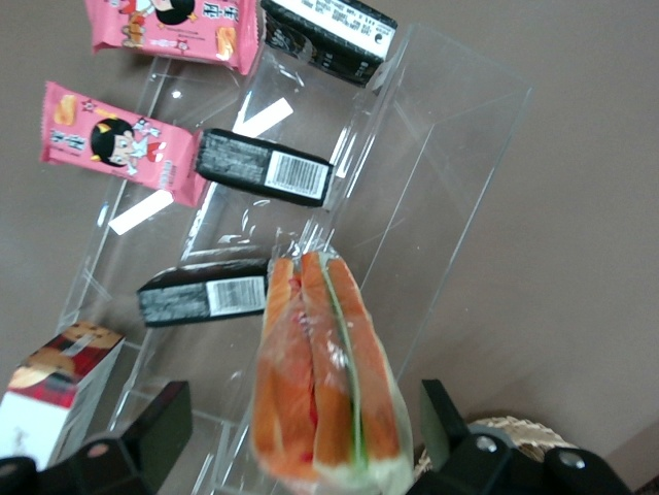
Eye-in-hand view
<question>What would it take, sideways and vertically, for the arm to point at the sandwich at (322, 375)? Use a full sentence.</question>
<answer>To aim the arm at the sandwich at (322, 375), jog it 0.6 cm to the right and 0.8 cm up.</answer>
